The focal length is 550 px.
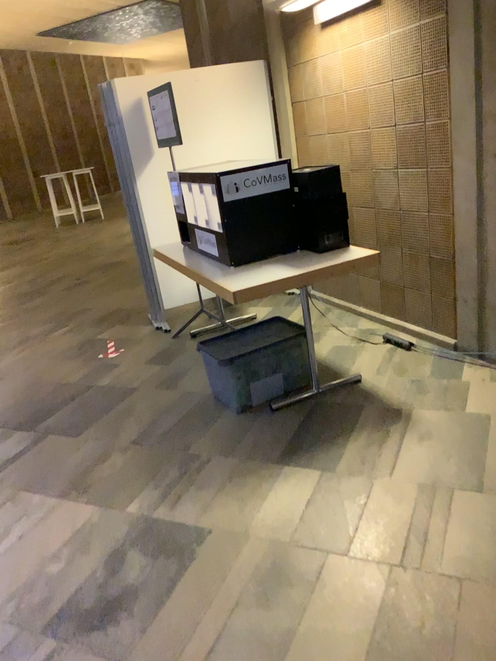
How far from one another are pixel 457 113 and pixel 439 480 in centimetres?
182

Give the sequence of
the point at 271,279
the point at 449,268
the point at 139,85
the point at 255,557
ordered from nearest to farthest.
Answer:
the point at 255,557
the point at 271,279
the point at 449,268
the point at 139,85

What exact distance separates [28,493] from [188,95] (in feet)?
10.4

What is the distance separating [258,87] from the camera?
4473 mm

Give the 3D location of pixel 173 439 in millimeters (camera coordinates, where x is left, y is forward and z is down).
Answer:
(381, 2824, 598)

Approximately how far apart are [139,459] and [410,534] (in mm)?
1338

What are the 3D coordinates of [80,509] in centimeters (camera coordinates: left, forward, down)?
(73, 239, 81)

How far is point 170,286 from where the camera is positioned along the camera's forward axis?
15.3ft

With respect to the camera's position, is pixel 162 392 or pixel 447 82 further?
pixel 162 392

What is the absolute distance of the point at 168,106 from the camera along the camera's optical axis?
153 inches

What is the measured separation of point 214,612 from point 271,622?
0.63 ft

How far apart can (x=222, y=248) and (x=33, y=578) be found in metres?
1.83

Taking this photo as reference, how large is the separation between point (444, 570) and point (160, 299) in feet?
10.9

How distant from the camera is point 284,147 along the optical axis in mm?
4484

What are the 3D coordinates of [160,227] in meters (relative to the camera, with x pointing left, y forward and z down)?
(0.67, 4.25, -0.75)

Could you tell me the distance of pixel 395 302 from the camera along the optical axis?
3775 millimetres

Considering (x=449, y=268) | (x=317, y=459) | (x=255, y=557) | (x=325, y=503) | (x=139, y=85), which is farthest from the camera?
(x=139, y=85)

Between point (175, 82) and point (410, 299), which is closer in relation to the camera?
point (410, 299)

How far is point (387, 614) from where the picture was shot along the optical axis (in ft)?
5.41

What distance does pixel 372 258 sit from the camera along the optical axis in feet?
9.57

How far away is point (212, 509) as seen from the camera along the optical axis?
2256 mm

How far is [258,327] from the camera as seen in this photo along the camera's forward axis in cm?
325
